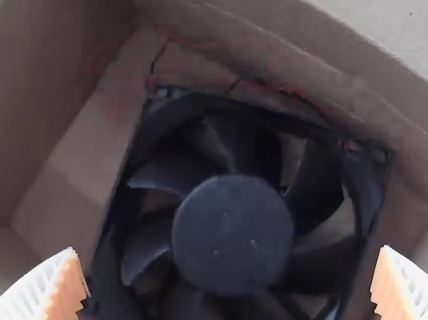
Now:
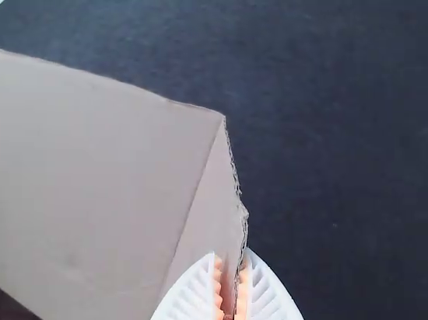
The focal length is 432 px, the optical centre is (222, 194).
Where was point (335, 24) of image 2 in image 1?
out of view
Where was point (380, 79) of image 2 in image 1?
out of view
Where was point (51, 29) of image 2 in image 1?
out of view
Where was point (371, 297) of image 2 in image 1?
out of view
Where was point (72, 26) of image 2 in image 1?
out of view
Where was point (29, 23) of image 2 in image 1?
out of view
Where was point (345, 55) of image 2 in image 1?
out of view
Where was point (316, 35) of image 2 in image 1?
out of view
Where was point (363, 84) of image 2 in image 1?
out of view
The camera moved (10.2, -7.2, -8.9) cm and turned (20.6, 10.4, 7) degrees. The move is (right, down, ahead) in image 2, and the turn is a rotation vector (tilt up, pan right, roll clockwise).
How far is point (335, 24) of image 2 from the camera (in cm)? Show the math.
In image 1: out of view, so can't triangulate
Estimated depth ≈ 42.5 cm
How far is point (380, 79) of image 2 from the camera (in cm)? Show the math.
In image 1: out of view, so can't triangulate
Estimated depth ≈ 38.2 cm
